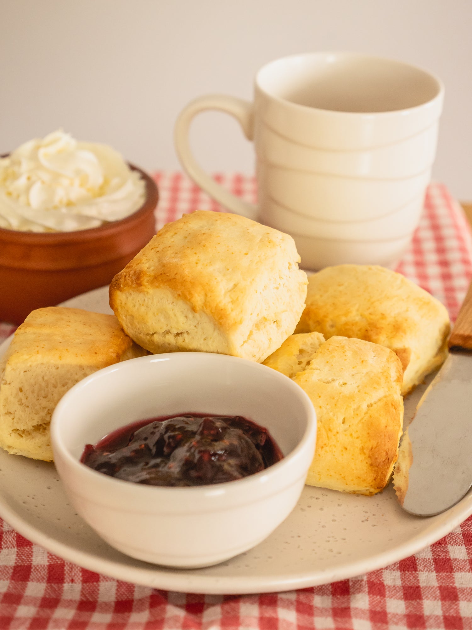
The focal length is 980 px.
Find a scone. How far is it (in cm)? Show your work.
Pixel: (211, 288)
Edge pixels: (109, 296), (306, 281)
Size in the image = sqrt((306 - 109)**2 + (296 - 281)**2) = 198 px
Physical size ~ 7.4 cm
Depth = focal length * physical size / size in the image = 980 * 7.4 / 198 = 36.6 cm
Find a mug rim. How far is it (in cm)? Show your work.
Pixel: (343, 112)
Edge pixels: (254, 78), (443, 90)
Size in the image = sqrt((443 - 254)**2 + (90 - 78)**2) = 189 px
Physical size ~ 9.2 cm
Depth = focal length * physical size / size in the image = 980 * 9.2 / 189 = 47.7 cm
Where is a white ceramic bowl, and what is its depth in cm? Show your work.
Pixel: (192, 507)
Edge pixels: (54, 458), (313, 450)
Size in the image = sqrt((313 - 54)**2 + (458 - 450)**2) = 259 px
Physical size ~ 8.4 cm
Depth = focal length * physical size / size in the image = 980 * 8.4 / 259 = 31.8 cm
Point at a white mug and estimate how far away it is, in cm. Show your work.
Pixel: (333, 152)
Edge pixels: (175, 129), (429, 167)
Size in the image = sqrt((429 - 175)**2 + (167 - 129)**2) = 257 px
Physical size ~ 13.0 cm
Depth = focal length * physical size / size in the image = 980 * 13.0 / 257 = 49.6 cm
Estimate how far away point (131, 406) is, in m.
0.358
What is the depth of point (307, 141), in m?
0.466
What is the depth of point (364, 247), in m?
0.501
